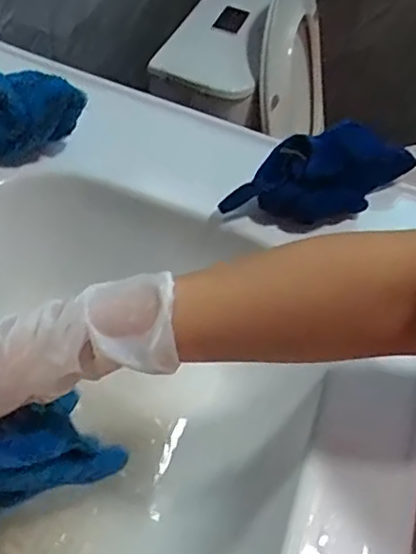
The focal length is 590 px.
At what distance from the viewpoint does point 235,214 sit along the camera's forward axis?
482 mm

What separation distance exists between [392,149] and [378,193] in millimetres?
41

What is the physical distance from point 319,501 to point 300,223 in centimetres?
22.3

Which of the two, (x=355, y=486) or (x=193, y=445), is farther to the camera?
(x=193, y=445)

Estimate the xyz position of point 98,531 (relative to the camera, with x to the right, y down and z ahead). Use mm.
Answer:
(-84, 196, 449)

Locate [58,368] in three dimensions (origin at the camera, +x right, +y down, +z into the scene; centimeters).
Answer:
(-7.8, 4.8, 30.9)

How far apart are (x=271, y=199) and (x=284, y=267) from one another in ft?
0.55

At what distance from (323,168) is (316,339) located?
197 mm

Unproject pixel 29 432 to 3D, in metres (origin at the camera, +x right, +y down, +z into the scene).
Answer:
(-0.107, 0.094, 0.354)

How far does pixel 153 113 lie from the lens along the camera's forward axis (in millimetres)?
557

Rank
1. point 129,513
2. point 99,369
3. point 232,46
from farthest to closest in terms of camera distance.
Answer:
point 232,46
point 129,513
point 99,369

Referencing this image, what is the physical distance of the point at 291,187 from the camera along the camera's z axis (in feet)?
1.56

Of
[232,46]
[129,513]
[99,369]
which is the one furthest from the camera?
[232,46]

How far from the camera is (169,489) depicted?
1.520 ft

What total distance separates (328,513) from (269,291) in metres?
0.14

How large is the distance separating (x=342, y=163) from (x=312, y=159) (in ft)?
0.09

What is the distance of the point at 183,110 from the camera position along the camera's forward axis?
552 mm

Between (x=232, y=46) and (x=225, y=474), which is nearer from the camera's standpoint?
(x=225, y=474)

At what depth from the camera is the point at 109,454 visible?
0.43m

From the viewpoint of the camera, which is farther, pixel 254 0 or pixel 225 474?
pixel 254 0

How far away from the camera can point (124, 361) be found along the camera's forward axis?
315 mm

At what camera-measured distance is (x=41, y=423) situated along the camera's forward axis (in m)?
0.36

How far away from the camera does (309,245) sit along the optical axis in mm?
325
